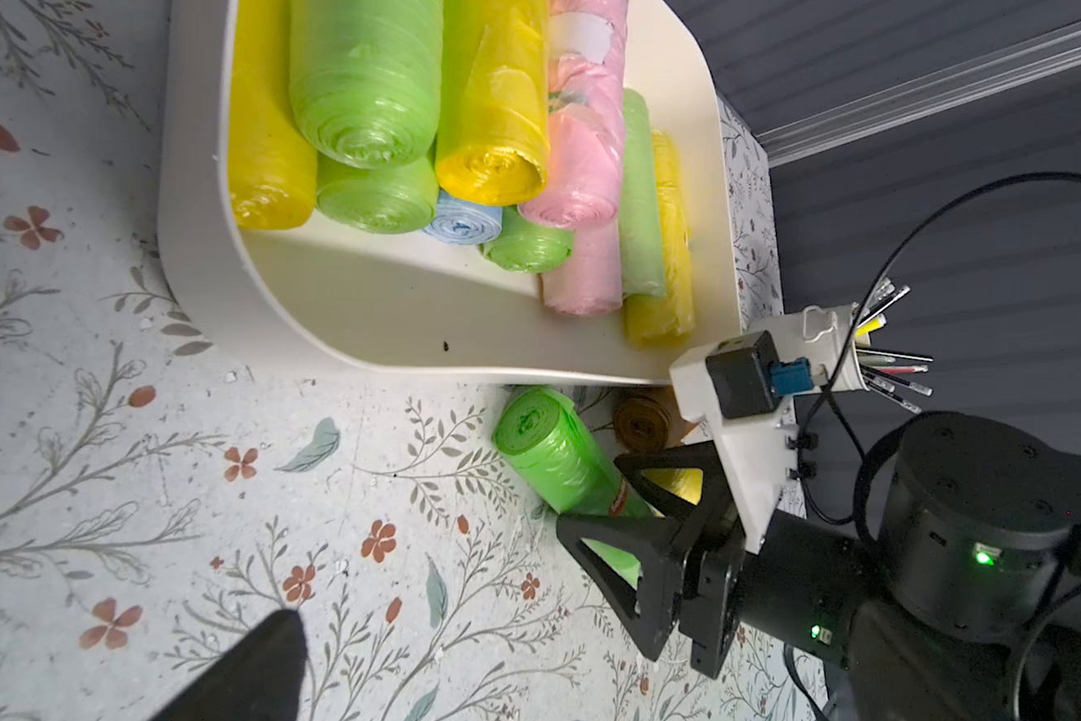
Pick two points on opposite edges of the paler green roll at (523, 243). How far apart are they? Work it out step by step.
Real size ≈ 3.9 cm
Edges: (500, 234), (564, 260)
Size in pixels = √((564 − 500)² + (260 − 234)²) = 69 px
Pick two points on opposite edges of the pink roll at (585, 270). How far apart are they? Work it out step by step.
Real size ≈ 4.8 cm
Edges: (543, 274), (620, 267)
Size in pixels = √((620 − 543)² + (274 − 267)²) = 77 px
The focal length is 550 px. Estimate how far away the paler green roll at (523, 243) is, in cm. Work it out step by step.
Distance from the camera = focal length × real size ÷ size in pixels = 550 × 3.9 ÷ 69 = 31.1 cm
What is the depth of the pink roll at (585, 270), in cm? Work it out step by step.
Distance from the camera = focal length × real size ÷ size in pixels = 550 × 4.8 ÷ 77 = 34.3 cm
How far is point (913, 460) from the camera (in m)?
0.201
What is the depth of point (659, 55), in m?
0.436
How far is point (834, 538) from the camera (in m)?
0.259
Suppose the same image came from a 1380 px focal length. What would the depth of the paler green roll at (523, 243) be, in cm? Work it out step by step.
Distance from the camera = focal length × real size ÷ size in pixels = 1380 × 3.9 ÷ 69 = 78.0 cm
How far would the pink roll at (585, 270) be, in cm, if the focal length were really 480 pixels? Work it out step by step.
Distance from the camera = focal length × real size ÷ size in pixels = 480 × 4.8 ÷ 77 = 29.9 cm
